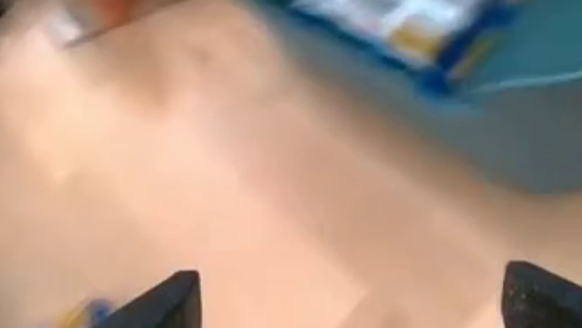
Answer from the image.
What is the distance between the camera and point (76, 314) (mm)? Roughly is fine.
About 340 mm from the camera.
What's the as-the-crow-flies distance from point (76, 314) to point (384, 221) (mm)? Roughly is fine.
Around 189 mm, point to point.
Depth to the bin seen at (564, 40), please. (Unit: mm) Roughly is fine.
Around 323 mm.
What is the distance between the camera and point (287, 291) (mm)? Roughly is fine.
313 mm from the camera.
Find which of point (240, 289) and point (34, 4) lies farther from the camera.
Point (34, 4) is farther.
Distance of point (346, 208) from the lens (mm)? Roughly is fine.
It's 325 mm away.
Guess how far point (74, 285) is from the lens. (Unit: mm) Roughly is fine.
About 370 mm from the camera.
Please verify whether the lens is less than 750 mm from point (384, 221).
Yes
